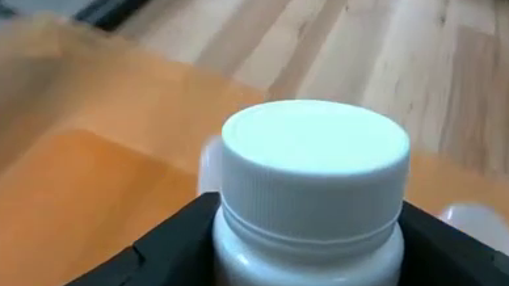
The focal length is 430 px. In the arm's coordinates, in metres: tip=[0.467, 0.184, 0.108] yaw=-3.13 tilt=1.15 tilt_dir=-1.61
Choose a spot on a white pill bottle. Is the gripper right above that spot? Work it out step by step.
White pill bottle: at (311, 206)
Going straight down, the gripper lands at: (306, 217)
Offset right in the picture ≈ -0.005 m
Offset up in the picture ≈ -0.019 m (as if seen from straight overhead; perspective puts the point's pixel above the landing spot)
Picture right, in the arm's axes = (cos(yaw), sin(yaw)) = (cos(-3.13), sin(-3.13)) = (-1.000, -0.012)
Picture up, in the arm's axes = (-sin(yaw), cos(yaw)) = (0.012, -1.000)
Move = offset right × picture right + offset up × picture up = -0.005 × (-1.000, -0.012) + (-0.019) × (0.012, -1.000) = (0.005, 0.019) m
Goal = tip + move = (0.467, 0.184) + (0.005, 0.019) = (0.472, 0.203) m
Length of the move = √(0.005² + 0.019²) = 0.01965 m
Lined up (within 0.02 m)? 0.01965 < 0.02, so yes
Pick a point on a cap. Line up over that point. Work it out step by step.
Cap: at (303, 180)
Going straight down, the gripper lands at: (306, 217)
Offset right in the picture ≈ -0.007 m
Offset up in the picture ≈ -0.017 m (as if seen from straight overhead; perspective puts the point's pixel above the landing spot)
Picture right, in the arm's axes = (cos(yaw), sin(yaw)) = (cos(-3.13), sin(-3.13)) = (-1.000, -0.012)
Picture up, in the arm's axes = (-sin(yaw), cos(yaw)) = (0.012, -1.000)
Move = offset right × picture right + offset up × picture up = -0.007 × (-1.000, -0.012) + (-0.017) × (0.012, -1.000) = (0.007, 0.017) m
Goal = tip + move = (0.467, 0.184) + (0.007, 0.017) = (0.474, 0.201) m
Length of the move = √(0.007² + 0.017²) = 0.018 m
Lined up before moving (within 0.02 m)? 0.018 < 0.02, so yes
